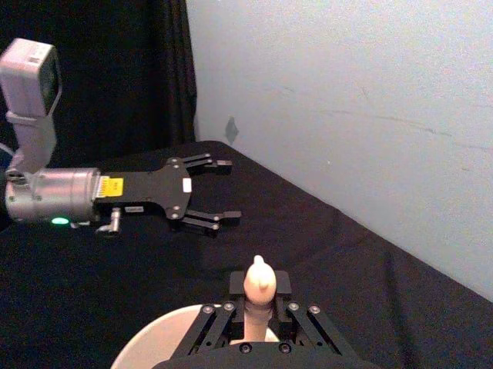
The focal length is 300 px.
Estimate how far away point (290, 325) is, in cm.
13.1
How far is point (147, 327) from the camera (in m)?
0.25
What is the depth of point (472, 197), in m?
0.35
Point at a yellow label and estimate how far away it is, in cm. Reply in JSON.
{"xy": [112, 186], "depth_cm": 31.4}
